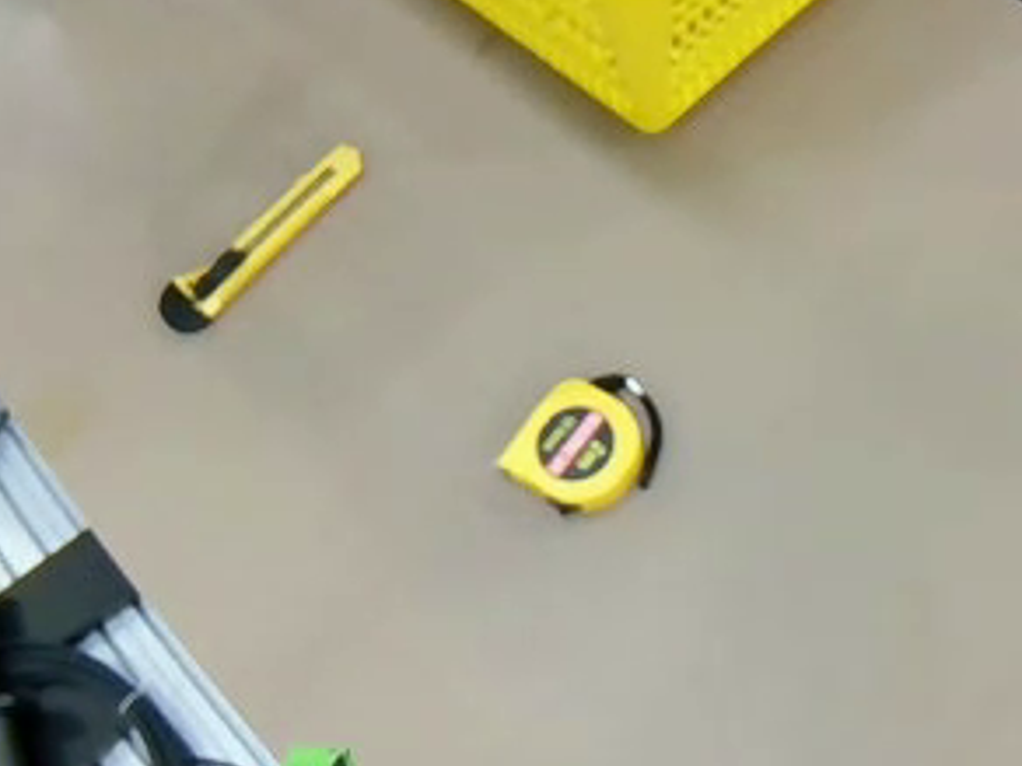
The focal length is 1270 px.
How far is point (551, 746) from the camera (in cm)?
57.7
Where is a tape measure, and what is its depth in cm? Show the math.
Position in the image: (586, 445)
Opposite edges: (551, 501), (636, 382)
Size in the image = sqrt((636 - 551)^2 + (501 - 382)^2) = 146 px
Physical size: about 7.4 cm
Distance = focal length * physical size / size in the image = 1270 * 7.4 / 146 = 64.4 cm
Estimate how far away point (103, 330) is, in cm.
67.9
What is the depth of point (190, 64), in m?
0.751
